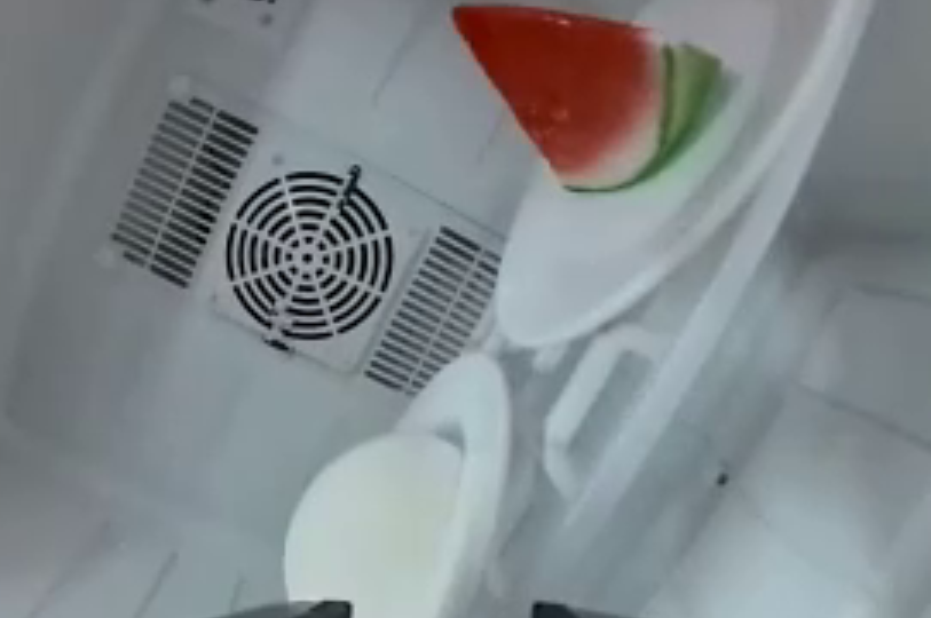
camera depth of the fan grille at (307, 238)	9.5 in.
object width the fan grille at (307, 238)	3.3 in.
